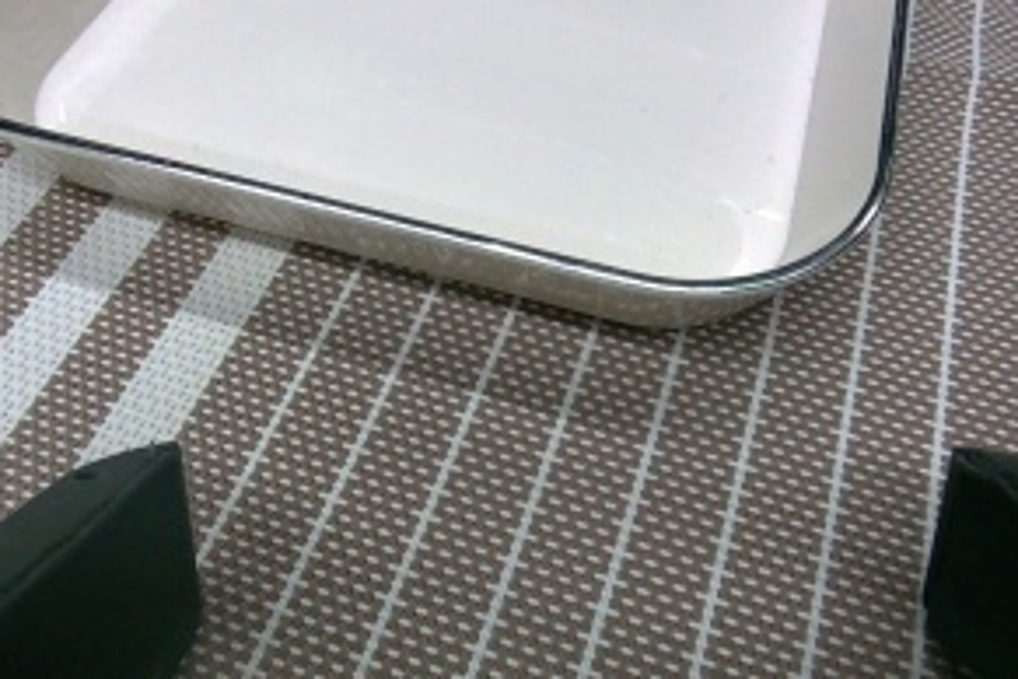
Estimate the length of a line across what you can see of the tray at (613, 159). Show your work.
Actual span ≈ 12.4 cm
Edges: (50, 162), (886, 162)
Span in the image = 886 - 50 = 836 px
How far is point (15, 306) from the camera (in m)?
0.118
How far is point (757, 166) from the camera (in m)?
0.128
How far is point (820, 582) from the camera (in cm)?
9.7
